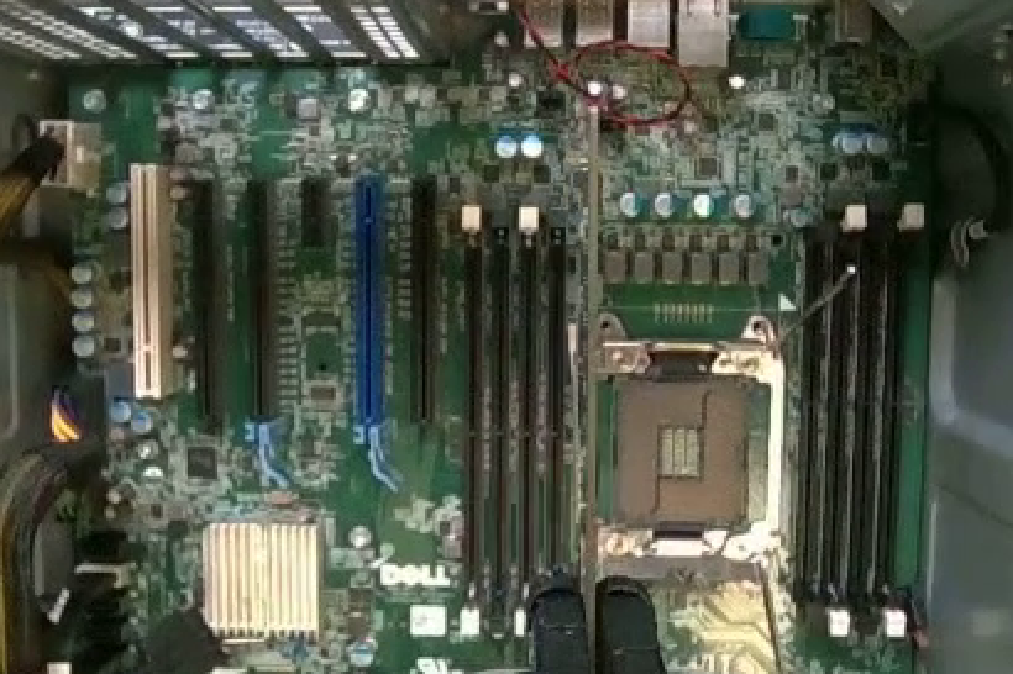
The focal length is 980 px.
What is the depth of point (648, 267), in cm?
35.7
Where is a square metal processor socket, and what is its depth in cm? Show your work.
Pixel: (683, 455)
Opposite edges: (681, 383), (681, 527)
Apparent size = 527 - 383 = 144 px
Actual size ≈ 5.4 cm
Depth = focal length * actual size / apparent size = 980 * 5.4 / 144 = 36.8 cm
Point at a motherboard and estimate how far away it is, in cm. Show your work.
Pixel: (441, 337)
Opposite edges: (106, 425), (925, 345)
Apparent size = sqrt((925 - 106)^2 + (425 - 345)^2) = 823 px
Actual size ≈ 31.0 cm
Depth = focal length * actual size / apparent size = 980 * 31.0 / 823 = 36.9 cm
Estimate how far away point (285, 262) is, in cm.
36.8
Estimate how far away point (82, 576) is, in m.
0.37
